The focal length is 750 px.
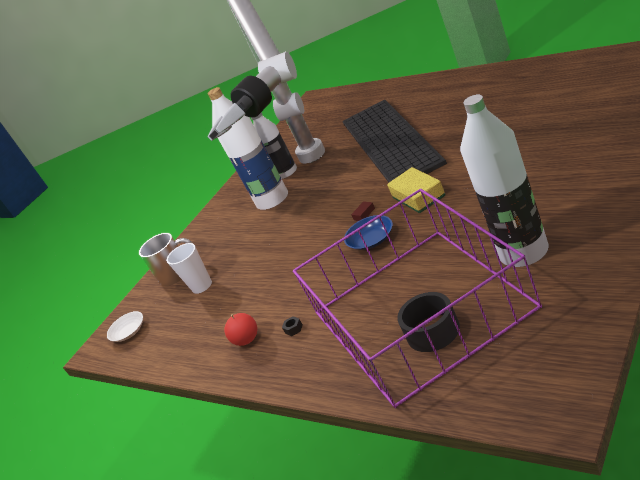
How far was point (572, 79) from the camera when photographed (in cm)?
171.6

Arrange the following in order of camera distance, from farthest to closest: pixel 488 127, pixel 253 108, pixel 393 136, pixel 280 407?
pixel 393 136, pixel 253 108, pixel 280 407, pixel 488 127

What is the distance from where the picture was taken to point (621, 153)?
56.07 inches

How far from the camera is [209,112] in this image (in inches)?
176.23

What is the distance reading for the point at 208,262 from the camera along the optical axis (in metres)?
1.737

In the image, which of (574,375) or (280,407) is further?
(280,407)

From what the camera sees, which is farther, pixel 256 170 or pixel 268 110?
pixel 268 110

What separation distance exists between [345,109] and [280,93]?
31.7cm

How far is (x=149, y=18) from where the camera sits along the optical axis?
14.969ft

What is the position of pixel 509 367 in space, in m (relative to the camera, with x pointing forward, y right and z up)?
(1.124, 0.285, -0.192)

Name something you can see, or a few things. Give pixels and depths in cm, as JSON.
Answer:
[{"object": "keyboard", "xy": [392, 141], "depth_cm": 180.3}, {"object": "nut", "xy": [292, 326], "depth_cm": 139.0}]

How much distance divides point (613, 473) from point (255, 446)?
975 mm

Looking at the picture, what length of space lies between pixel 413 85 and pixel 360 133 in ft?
0.833

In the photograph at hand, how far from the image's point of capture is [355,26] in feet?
15.157

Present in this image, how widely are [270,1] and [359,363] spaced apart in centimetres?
372.1

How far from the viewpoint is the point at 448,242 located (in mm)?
1426

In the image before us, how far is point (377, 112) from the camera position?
77.06 inches

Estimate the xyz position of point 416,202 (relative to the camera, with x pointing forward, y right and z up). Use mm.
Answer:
(1527, 197, 77)
